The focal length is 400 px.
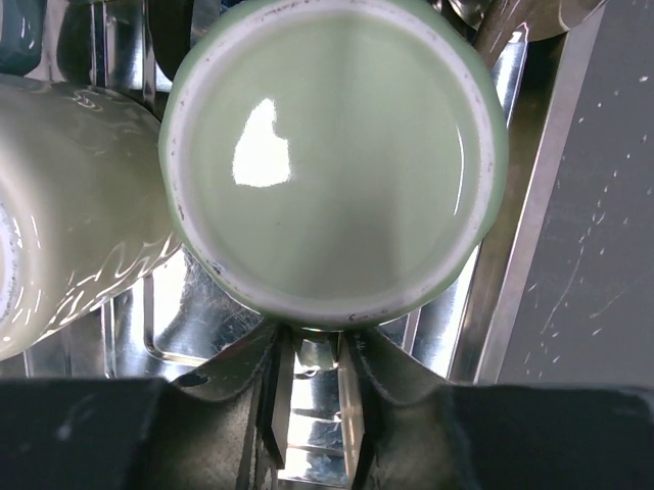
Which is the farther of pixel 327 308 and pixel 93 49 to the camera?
pixel 93 49

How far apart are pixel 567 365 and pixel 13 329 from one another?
0.224 metres

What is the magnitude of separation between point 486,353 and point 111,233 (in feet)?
0.537

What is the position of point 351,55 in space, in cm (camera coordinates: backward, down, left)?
(-8.6, -4.2, -0.5)

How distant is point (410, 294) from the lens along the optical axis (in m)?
0.099

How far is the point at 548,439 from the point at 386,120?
2.86 inches

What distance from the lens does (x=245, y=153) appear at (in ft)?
0.301

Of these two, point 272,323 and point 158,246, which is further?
point 158,246

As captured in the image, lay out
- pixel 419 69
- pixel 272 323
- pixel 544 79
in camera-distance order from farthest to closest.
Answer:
pixel 544 79 → pixel 272 323 → pixel 419 69

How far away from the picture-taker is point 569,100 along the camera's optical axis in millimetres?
155

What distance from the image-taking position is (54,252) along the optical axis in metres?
0.103

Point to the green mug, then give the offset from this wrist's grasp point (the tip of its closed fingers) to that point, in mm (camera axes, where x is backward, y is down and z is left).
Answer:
(327, 163), offset (57, -39, -4)

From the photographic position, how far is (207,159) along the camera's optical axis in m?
0.093

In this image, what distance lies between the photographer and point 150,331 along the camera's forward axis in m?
0.203

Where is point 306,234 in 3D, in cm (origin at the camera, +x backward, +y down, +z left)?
(-9.5, -0.3, 0.5)

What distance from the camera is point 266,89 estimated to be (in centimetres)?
8.8

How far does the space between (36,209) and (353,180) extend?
79 mm

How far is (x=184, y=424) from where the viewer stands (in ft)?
0.108
